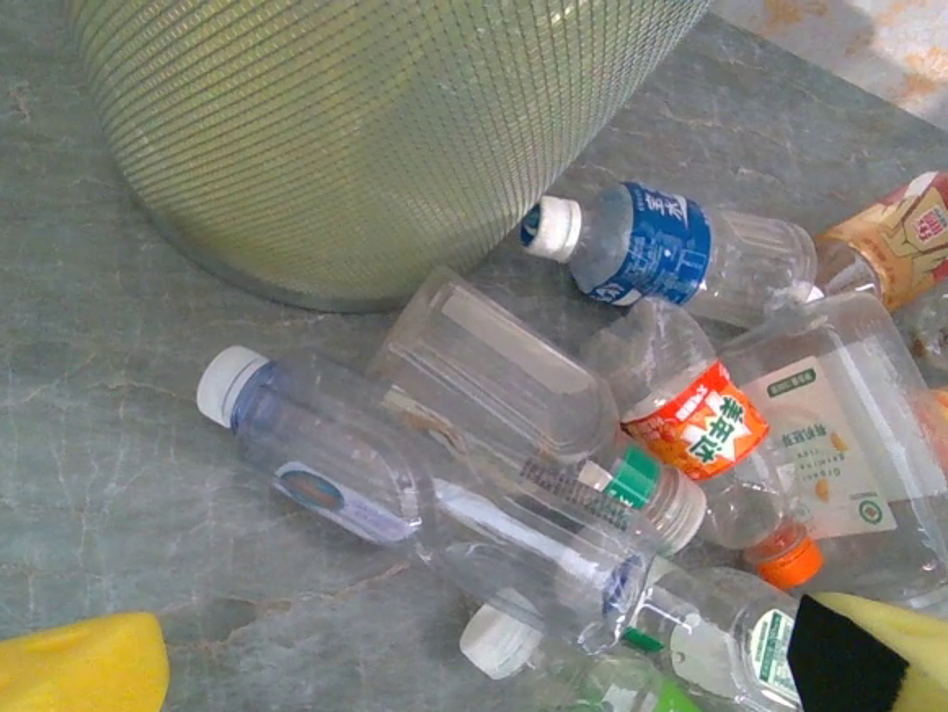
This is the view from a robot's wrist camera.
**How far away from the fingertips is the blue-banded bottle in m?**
0.266 meters

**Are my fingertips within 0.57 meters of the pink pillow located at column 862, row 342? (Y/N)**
pink pillow not visible

